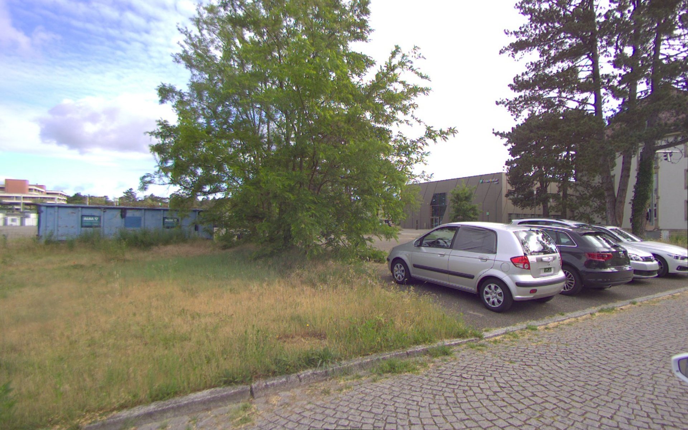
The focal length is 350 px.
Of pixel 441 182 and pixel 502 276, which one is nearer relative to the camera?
pixel 502 276

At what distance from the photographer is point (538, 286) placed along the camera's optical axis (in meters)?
6.09

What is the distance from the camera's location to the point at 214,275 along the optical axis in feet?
26.4

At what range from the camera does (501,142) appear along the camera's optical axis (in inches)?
939

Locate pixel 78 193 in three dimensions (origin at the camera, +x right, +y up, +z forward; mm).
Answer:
(-12097, 1037, 15923)

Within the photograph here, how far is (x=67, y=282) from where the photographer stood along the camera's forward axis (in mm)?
6491

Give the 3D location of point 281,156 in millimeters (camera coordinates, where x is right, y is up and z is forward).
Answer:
(-1717, 1560, 9369)

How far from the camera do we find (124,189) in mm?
16054

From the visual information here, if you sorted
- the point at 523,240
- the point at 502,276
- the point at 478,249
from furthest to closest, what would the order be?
the point at 523,240 > the point at 478,249 > the point at 502,276

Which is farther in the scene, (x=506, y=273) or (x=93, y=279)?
(x=93, y=279)

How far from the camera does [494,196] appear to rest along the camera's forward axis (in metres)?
62.3

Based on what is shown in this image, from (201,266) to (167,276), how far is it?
3.23 ft

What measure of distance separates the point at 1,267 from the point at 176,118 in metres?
6.17

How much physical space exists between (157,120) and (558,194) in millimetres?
45500

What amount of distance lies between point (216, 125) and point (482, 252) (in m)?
8.53

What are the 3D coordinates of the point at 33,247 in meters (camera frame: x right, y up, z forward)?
(-10.86, -0.98, 12.23)

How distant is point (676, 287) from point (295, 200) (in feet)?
31.3

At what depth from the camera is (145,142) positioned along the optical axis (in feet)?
39.4

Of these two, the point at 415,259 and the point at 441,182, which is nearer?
the point at 415,259

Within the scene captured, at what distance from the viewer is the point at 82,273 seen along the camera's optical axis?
7.82 metres

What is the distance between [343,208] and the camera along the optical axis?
10.4 metres

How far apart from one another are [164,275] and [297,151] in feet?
14.7

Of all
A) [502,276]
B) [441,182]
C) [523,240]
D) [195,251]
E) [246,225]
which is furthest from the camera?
[441,182]
